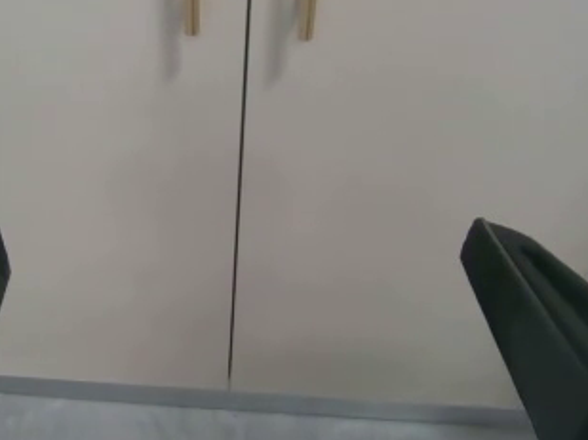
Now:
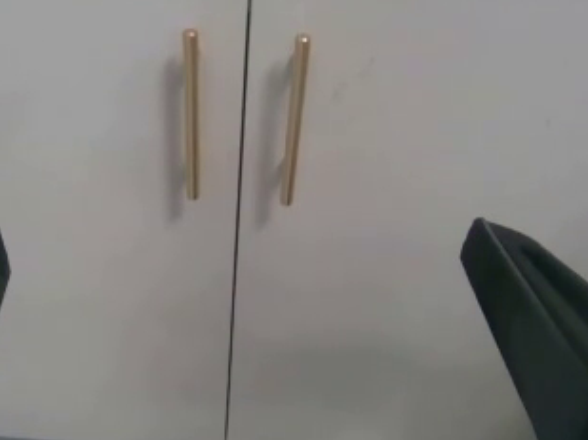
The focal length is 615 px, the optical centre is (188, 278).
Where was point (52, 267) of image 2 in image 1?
[30, 148]
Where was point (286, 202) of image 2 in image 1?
[304, 38]
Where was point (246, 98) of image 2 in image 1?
out of view
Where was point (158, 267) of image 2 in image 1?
[153, 145]
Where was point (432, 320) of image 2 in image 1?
[472, 213]
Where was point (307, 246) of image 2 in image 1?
[327, 112]
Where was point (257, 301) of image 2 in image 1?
[268, 190]
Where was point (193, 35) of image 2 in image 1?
out of view
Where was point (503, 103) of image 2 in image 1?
out of view
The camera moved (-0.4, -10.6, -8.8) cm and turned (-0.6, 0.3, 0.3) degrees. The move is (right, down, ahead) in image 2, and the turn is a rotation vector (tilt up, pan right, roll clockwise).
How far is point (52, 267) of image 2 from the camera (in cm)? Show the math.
Same point in image 1: (30, 148)
Lens distortion: small
With the camera's turn undone = (30, 148) rotated by (0.6, -0.3, -0.3) degrees = (26, 142)
Parallax in y = 142 − 267 = -125 px
Pixels from centre = 142 − 278 = -136 px
Depth = (focal length × move down − pixels from centre × move ahead) / parallax = (615 × (-10.6) − (-136) × (-8.8)) / (-125) = (-6519 − 1196.8) / (-125) = -7715.8 / (-125) = 61.7 cm
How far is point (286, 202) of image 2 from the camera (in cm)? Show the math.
Same point in image 1: (304, 38)
Lens distortion: small
With the camera's turn undone = (304, 38) rotated by (0.6, -0.3, -0.3) degrees = (300, 30)
Parallax in y = 30 − 202 = -172 px
Pixels from centre = 30 − 278 = -248 px
Depth = (focal length × move down − pixels from centre × move ahead) / parallax = (615 × (-10.6) − (-248) × (-8.8)) / (-172) = (-6519 − 2182.4) / (-172) = -8701.4 / (-172) = 50.6 cm
